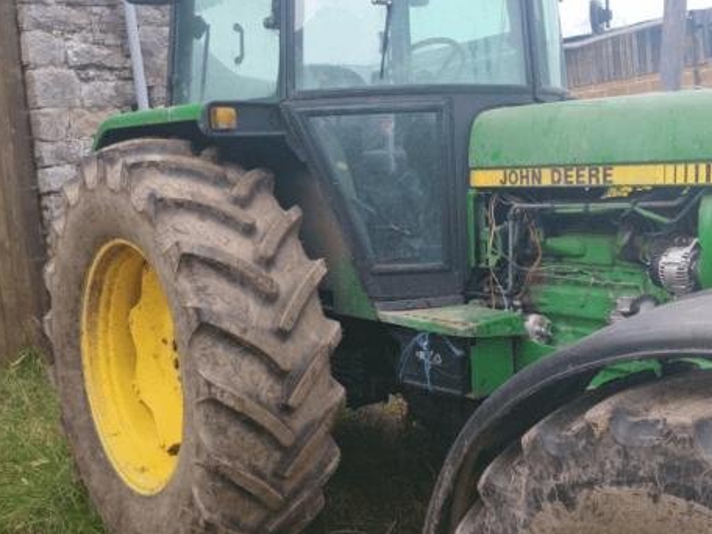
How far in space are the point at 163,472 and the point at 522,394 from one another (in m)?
1.76

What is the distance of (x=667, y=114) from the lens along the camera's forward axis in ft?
8.86

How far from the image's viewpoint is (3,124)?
6081mm

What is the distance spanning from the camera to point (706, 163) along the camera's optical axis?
102 inches

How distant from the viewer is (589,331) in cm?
302

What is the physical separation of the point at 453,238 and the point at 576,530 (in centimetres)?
155

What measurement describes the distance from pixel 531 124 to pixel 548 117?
6cm

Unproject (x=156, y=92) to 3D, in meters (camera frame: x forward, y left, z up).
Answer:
(6.87, 1.30, 1.15)

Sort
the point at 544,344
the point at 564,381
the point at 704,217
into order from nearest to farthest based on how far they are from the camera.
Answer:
the point at 564,381
the point at 704,217
the point at 544,344

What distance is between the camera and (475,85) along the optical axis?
10.8ft

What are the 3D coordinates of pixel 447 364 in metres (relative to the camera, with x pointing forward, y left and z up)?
(3.19, -0.29, -0.31)

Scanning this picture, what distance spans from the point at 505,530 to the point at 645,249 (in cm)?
113

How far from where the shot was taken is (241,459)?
9.27ft

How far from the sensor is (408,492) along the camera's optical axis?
148 inches

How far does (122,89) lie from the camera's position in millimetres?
6523

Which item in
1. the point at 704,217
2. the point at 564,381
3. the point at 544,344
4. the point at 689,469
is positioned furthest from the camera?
the point at 544,344

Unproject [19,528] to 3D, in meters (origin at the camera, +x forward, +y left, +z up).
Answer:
(3.62, 1.15, -0.90)

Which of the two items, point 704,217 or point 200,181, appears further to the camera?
point 200,181

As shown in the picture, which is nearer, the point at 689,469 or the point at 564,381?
the point at 689,469

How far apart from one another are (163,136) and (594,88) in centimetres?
1754

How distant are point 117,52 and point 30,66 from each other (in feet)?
1.94

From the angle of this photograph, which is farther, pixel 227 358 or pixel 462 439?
pixel 227 358

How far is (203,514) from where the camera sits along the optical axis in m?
2.85
